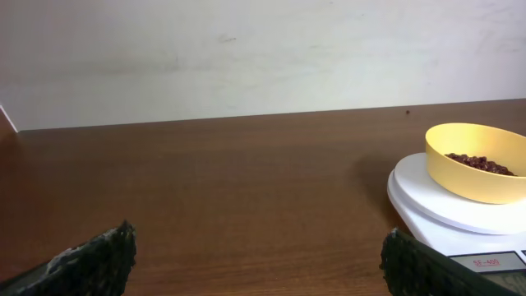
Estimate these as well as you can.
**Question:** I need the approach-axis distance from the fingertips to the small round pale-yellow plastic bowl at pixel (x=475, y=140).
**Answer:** 23.9 cm

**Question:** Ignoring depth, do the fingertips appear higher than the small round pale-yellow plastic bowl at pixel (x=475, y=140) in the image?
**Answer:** no

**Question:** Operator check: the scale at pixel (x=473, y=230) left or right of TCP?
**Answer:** right

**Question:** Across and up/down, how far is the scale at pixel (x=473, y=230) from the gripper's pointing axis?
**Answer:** 21.3 cm right; 11.9 cm down

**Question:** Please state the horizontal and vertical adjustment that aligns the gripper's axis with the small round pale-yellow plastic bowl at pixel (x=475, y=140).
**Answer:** 27.2 cm right; 6.7 cm down

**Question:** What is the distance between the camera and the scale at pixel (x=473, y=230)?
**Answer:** 26.7 cm

